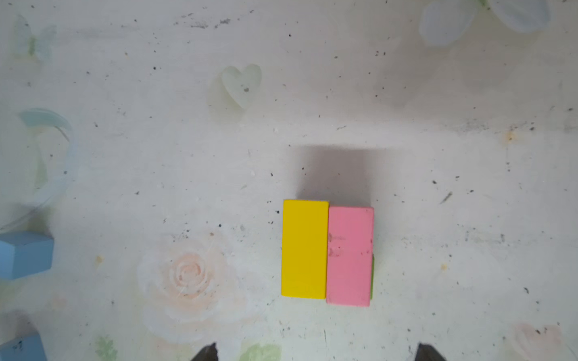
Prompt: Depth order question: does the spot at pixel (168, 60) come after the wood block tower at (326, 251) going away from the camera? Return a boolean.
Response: true

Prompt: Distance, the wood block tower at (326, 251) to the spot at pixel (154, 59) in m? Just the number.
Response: 0.208

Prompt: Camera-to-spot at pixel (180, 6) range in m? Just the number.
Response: 0.245

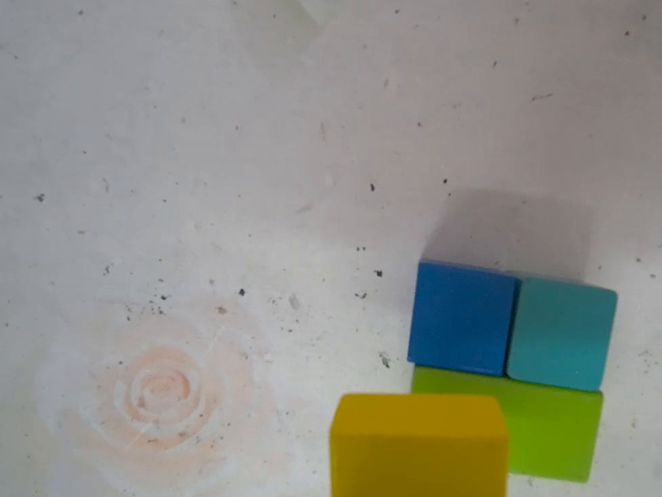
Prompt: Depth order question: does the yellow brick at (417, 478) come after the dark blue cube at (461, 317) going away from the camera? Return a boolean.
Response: false

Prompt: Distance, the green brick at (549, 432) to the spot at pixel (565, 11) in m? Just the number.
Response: 0.131

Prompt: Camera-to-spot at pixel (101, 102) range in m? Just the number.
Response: 0.186

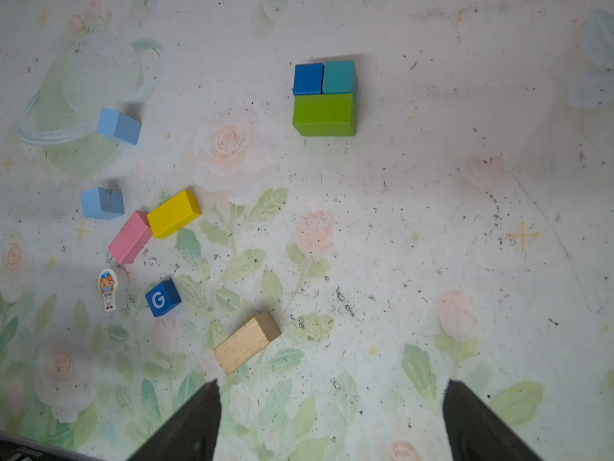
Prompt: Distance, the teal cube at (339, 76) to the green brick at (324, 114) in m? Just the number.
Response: 0.037

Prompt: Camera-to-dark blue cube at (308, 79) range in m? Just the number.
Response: 0.285

